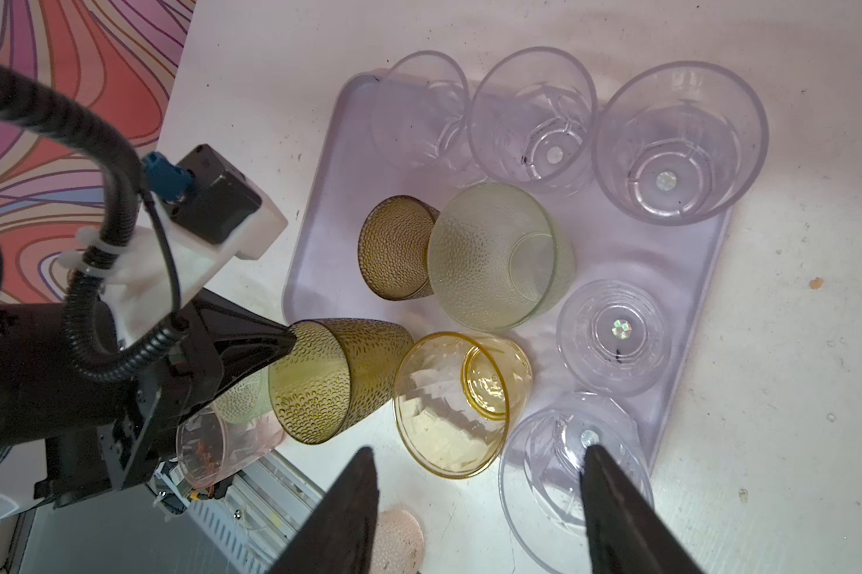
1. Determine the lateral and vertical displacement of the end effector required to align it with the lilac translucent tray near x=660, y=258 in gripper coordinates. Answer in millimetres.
right by 139 mm, down by 49 mm
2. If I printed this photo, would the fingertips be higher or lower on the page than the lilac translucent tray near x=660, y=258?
lower
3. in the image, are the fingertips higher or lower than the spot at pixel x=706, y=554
higher
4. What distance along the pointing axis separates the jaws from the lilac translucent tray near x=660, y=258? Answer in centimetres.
19 cm
